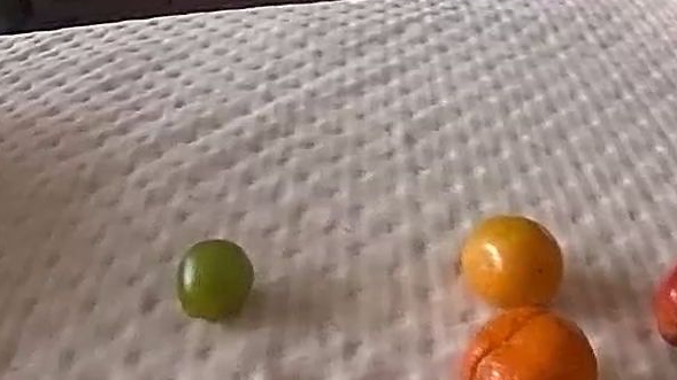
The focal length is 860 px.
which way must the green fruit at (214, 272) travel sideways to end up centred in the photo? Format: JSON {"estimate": "right"}
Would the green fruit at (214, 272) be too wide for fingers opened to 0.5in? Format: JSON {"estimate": true}
